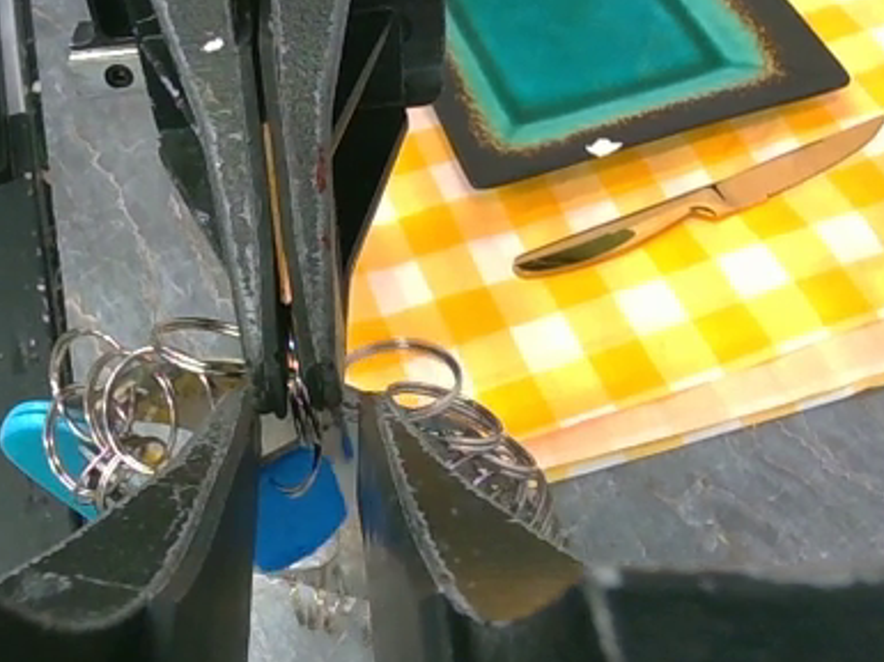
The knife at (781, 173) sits 15 in from the gripper's fingertips.
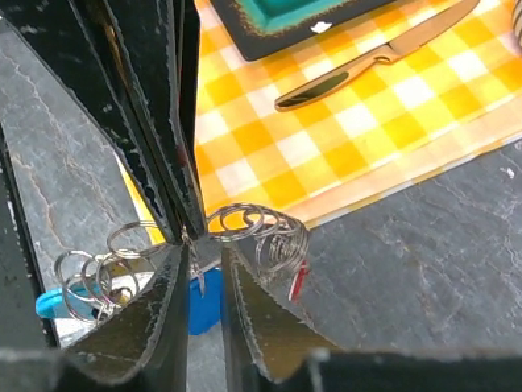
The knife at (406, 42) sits 14 in from the gripper's fingertips.
